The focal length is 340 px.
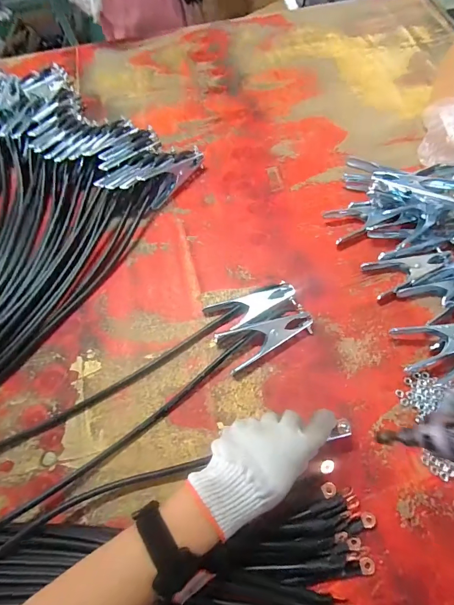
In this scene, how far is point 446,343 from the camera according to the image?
0.43 m

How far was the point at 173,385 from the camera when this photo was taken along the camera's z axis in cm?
47.3

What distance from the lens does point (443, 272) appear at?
1.619ft

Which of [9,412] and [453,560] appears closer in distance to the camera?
[453,560]

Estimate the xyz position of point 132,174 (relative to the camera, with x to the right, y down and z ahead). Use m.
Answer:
(-0.162, -0.225, 0.616)

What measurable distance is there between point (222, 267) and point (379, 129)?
446 millimetres

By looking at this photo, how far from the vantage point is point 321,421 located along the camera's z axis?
0.36 meters

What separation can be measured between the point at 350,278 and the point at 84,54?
87.4 cm

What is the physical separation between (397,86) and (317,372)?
656 millimetres

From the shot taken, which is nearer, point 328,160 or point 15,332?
point 15,332

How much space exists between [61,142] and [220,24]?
55.3 cm

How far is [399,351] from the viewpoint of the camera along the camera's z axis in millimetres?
461

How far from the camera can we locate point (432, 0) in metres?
0.83

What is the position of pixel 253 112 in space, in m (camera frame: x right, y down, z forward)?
(0.059, -0.398, 0.718)

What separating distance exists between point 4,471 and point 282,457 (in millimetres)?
368

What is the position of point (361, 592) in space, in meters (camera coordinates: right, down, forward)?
(0.145, 0.310, 0.348)

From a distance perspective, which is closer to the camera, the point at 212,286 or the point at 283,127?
the point at 212,286

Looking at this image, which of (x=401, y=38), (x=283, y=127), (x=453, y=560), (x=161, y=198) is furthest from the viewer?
(x=401, y=38)

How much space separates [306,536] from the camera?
360 mm

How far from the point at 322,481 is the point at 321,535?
0.05 metres

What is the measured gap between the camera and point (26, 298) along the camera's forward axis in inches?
22.09

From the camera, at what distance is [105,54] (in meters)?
0.82

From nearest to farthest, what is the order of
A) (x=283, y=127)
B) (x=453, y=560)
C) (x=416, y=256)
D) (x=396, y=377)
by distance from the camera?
(x=453, y=560), (x=396, y=377), (x=416, y=256), (x=283, y=127)
